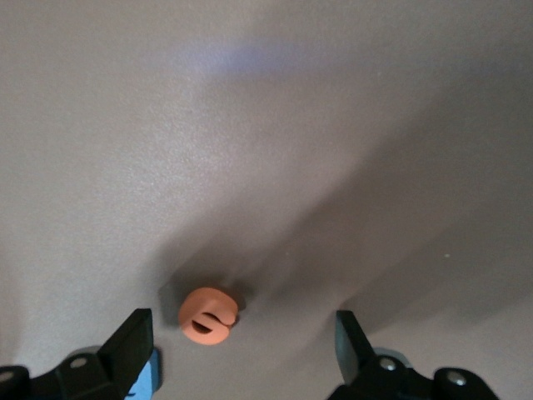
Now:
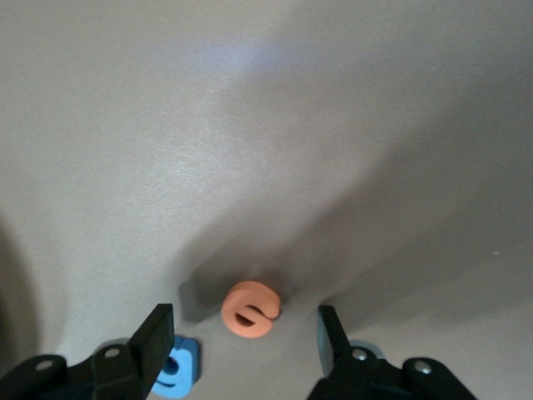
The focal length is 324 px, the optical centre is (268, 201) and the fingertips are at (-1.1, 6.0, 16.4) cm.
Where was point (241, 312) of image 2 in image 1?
[198, 319]
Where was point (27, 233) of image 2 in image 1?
out of view
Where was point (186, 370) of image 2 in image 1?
[146, 378]
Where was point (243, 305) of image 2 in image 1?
[200, 312]
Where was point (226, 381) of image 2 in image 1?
[187, 388]
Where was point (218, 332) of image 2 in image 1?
[177, 340]
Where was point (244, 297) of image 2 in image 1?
[200, 304]
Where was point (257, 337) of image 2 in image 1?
[215, 343]
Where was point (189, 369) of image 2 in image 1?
[149, 377]
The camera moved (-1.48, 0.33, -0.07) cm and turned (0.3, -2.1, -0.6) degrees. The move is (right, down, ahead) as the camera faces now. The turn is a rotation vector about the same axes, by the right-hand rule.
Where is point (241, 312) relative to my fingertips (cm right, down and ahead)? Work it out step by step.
Match in image 1: (198, 319)
Lens distortion: small
With the camera's turn undone = (198, 319) rotated by (-0.3, 2.1, 0.6) degrees = (209, 319)
Parallax in x = 209 − 241 = -32 px
Pixels from centre = 209 − 268 = -59 px
Depth = (focal length × move right − pixels from centre × move ahead) / parallax = (324 × (-1.48) − (-59) × (-0.07)) / (-32) = (-479.52 − 4.13) / (-32) = -483.65 / (-32) = 15.1 cm
Right of the camera = (x − centre x) × depth / focal length = (241 − 268) × 15.1 / 324 = -1.3 cm
Down from the camera = (y − centre y) × depth / focal length = (312 − 201) × 15.1 / 324 = 5.2 cm
Offset = (right, down, depth) − fingertips = (-1.3, 5.2, 15.1) − (-1.1, 6.0, 16.4) = (-0.2, -0.8, -1.3) cm
Between the fingers? yes
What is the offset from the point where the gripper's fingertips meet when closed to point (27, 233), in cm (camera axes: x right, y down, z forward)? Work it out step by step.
Match in image 1: out of view, so can't triangulate
Depth ≈ 16.4 cm
Right of the camera ≈ -12.4 cm
Down from the camera ≈ 1.7 cm
Offset = (right, down, depth) − fingertips = (-12.4, 1.7, 16.4) − (-1.1, 6.0, 16.4) = (-11.3, -4.3, 0.0) cm
Between the fingers? no
